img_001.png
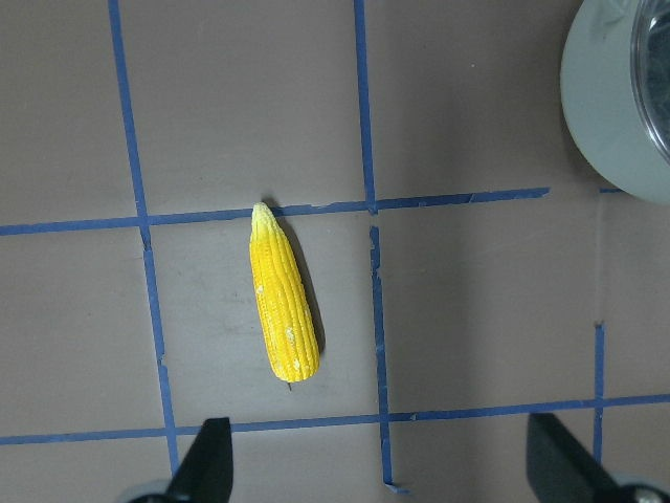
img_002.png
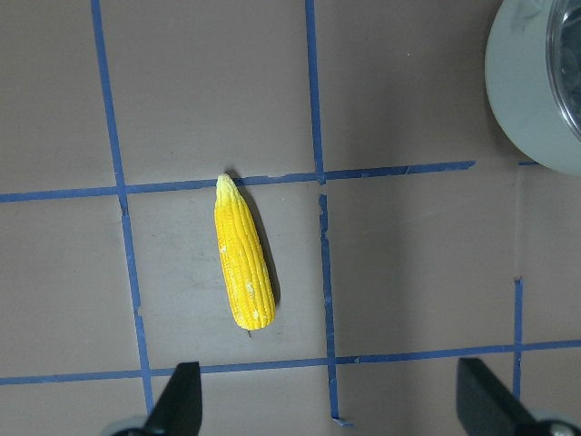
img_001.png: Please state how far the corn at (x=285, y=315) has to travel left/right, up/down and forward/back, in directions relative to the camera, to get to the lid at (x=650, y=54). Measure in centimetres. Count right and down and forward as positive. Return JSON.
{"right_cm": 29.3, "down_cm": -21.5, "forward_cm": -12.9}
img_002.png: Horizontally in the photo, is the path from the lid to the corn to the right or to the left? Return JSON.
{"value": "left"}
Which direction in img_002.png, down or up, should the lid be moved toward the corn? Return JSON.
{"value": "down"}
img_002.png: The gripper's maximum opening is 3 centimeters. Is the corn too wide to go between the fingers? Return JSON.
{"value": true}
